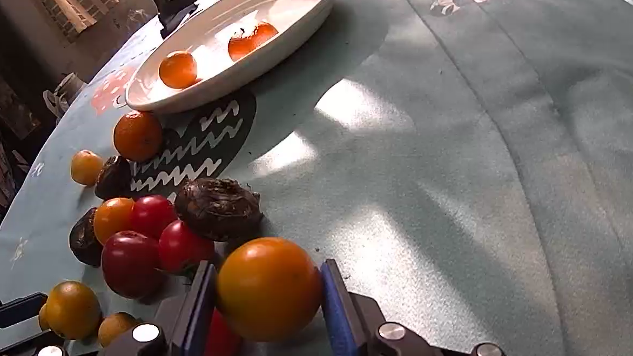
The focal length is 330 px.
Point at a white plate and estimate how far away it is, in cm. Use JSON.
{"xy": [294, 0], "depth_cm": 34.6}
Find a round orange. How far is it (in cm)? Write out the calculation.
Pixel: (269, 285)
Opposite edges: (225, 317), (312, 260)
Apparent size = sqrt((312 - 225)**2 + (317 - 260)**2) = 104 px
True size ~ 3.5 cm
Depth = focal length * true size / apparent size = 330 * 3.5 / 104 = 11.1 cm
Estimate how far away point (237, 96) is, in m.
0.26
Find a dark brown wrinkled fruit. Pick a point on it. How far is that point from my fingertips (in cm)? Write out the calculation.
Where the fingertips would meet: at (273, 277), depth ~ 12.9 cm
Dark brown wrinkled fruit: at (219, 209), depth ~ 15.5 cm
Forward = object depth - fingertip depth = 15.5 - 12.9 = 2.6 cm
Right of the fingertips ~ -2.5 cm
Down from the fingertips ~ -2.5 cm
Straight-line distance = sqrt(forward**2 + right**2 + down**2) = sqrt(2.6**2 + (-2.5)**2 + (-2.5)**2) = 4.4 cm
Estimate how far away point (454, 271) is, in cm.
10.4
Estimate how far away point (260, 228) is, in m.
0.17
